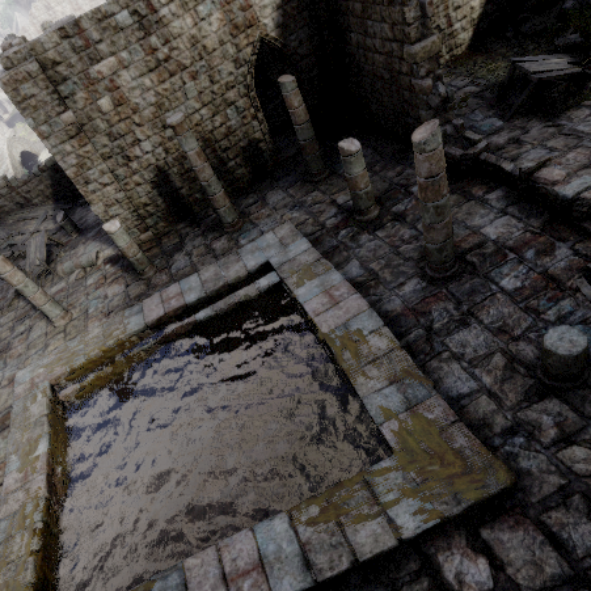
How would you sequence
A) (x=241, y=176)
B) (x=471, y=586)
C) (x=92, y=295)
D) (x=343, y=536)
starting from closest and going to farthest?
(x=471, y=586)
(x=343, y=536)
(x=92, y=295)
(x=241, y=176)

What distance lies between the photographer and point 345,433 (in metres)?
8.12

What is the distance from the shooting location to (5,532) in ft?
27.6

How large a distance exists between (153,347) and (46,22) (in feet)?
71.3

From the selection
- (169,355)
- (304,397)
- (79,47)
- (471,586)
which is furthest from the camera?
(79,47)

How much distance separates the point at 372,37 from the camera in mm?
13302

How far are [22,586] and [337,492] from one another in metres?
6.51

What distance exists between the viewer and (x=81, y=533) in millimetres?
8420

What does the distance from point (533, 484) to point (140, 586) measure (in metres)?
6.60

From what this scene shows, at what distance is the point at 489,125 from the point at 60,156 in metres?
13.8

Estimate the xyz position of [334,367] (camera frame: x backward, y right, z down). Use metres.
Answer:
(-9.38, 0.86, 1.67)

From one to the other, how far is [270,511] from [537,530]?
4269mm

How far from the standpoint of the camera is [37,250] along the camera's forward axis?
61.6ft

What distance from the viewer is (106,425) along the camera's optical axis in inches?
417

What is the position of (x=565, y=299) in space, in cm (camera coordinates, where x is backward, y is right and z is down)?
(-836, 513, 14)

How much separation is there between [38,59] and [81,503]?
1274cm

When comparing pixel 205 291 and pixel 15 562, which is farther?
pixel 205 291

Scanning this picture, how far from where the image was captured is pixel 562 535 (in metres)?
5.69

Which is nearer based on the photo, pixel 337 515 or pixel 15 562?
pixel 337 515

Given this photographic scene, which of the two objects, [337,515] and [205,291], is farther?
[205,291]

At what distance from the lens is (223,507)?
7.75 m

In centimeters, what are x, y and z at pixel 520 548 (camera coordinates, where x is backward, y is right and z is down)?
(-570, 315, 357)

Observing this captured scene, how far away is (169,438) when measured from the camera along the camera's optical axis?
9532 millimetres
